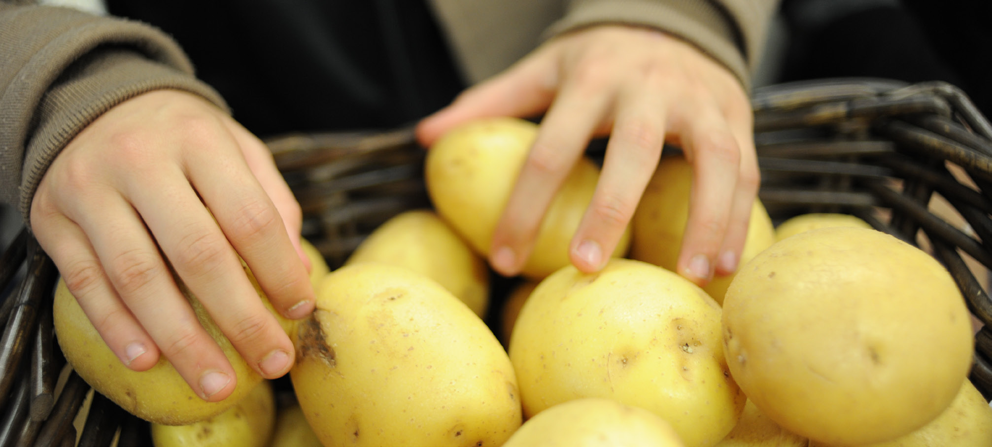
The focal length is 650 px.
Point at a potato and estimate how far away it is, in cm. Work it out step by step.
Position in the image: (152, 383)
Opposite edges: (58, 341), (245, 395)
Span in pixels = sqrt((245 - 58)^2 + (395 - 341)^2) = 195 px
True span: about 7.8 cm
Distance from the camera = focal length * true span / span in pixels = 650 * 7.8 / 195 = 26.0 cm
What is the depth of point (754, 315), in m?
0.23
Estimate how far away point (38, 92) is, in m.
0.28
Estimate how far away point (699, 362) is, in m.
0.25
